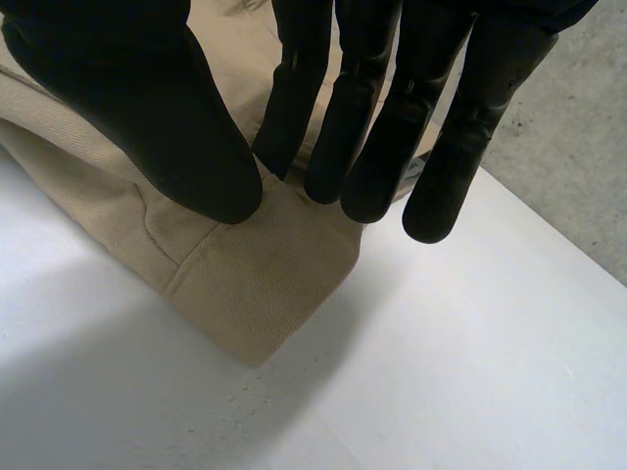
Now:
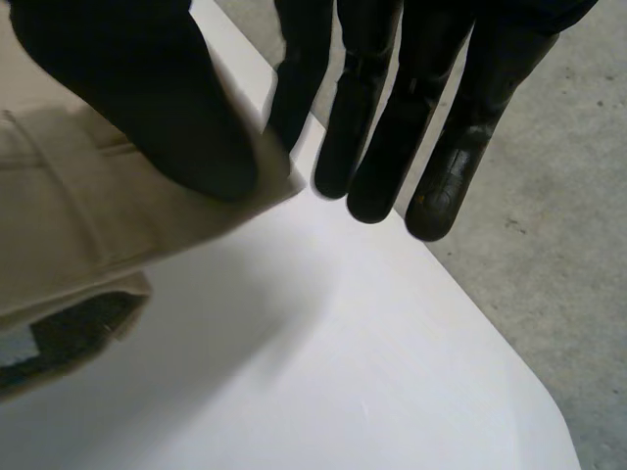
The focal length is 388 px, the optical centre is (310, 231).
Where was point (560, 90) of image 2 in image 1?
out of view
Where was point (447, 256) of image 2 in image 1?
[592, 246]
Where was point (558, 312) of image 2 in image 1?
out of view
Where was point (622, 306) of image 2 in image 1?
out of view
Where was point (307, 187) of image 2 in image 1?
hidden
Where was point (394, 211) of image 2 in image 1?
[527, 207]
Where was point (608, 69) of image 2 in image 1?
out of view
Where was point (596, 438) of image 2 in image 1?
out of view
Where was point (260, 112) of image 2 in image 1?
hidden
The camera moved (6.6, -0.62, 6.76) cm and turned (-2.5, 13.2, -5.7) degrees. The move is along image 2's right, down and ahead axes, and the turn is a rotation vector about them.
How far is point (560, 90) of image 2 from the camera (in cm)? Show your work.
Same point in image 1: out of view, so can't triangulate
Estimated depth ≈ 44.8 cm
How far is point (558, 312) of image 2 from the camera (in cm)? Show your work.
Same point in image 1: out of view, so can't triangulate
Estimated depth ≈ 50.3 cm
